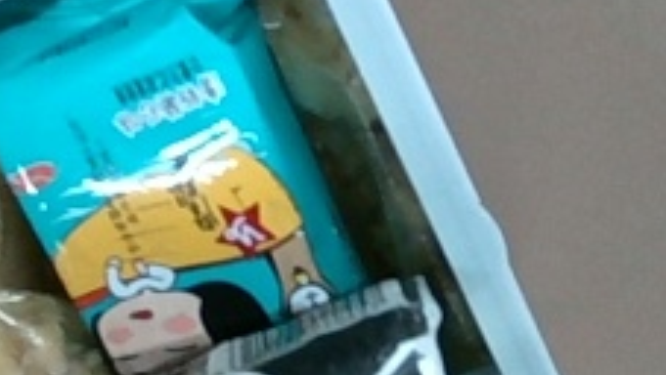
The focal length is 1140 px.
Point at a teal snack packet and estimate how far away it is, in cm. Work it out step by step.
Position in the image: (142, 124)
Edges: (20, 206), (287, 98)
Size in the image = sqrt((287 - 20)**2 + (206 - 98)**2) = 288 px
True size ~ 4.8 cm
Distance from the camera = focal length * true size / size in the image = 1140 * 4.8 / 288 = 19.0 cm
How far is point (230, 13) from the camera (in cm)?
18.2
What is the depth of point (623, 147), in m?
0.291
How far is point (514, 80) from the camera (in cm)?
28.9
